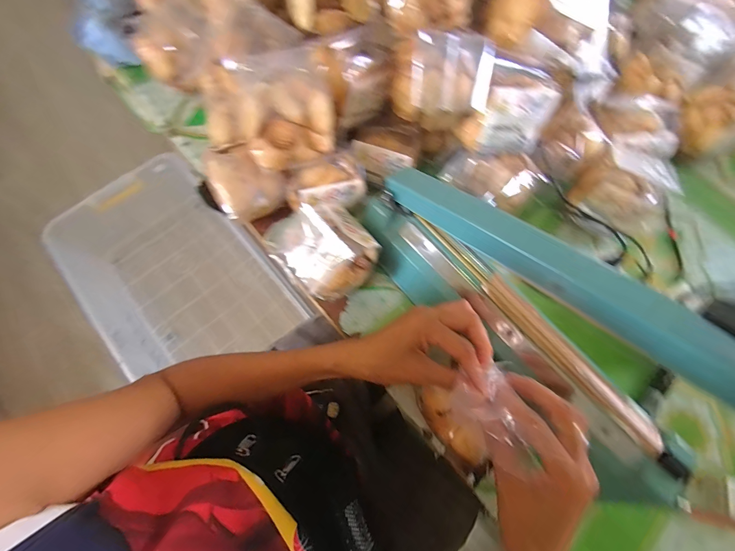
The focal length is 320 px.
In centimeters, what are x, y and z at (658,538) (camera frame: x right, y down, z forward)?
(30.2, 27.4, 33.7)

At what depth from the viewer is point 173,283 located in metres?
1.052

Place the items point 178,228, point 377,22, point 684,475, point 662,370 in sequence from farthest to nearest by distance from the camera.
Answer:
point 178,228
point 662,370
point 377,22
point 684,475

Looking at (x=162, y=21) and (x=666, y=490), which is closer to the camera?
(x=666, y=490)

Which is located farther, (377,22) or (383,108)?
(383,108)

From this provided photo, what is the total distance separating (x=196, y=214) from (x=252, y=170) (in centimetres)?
94.1

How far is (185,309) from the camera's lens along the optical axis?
1.015 metres

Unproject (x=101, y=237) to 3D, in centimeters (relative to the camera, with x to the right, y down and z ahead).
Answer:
(-83.2, -11.9, 101.3)

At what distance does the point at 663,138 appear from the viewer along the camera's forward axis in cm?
40.8

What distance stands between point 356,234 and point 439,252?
95 millimetres

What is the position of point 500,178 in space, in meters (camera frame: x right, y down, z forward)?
(0.161, -0.118, 0.393)

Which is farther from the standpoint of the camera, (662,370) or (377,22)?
(662,370)

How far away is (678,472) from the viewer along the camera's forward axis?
0.277 metres

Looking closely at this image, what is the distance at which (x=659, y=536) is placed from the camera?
337 mm

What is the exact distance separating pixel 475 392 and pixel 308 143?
29.1 cm

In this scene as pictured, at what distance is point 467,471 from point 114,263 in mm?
1186

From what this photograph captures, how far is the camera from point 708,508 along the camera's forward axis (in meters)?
0.341

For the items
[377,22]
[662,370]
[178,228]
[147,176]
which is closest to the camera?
[377,22]

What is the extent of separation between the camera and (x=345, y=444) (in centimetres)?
42.2

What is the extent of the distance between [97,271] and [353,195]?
980 mm

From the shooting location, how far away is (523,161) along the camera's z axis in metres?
0.398

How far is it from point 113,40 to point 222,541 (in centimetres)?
66.6

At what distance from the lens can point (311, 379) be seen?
0.316 meters
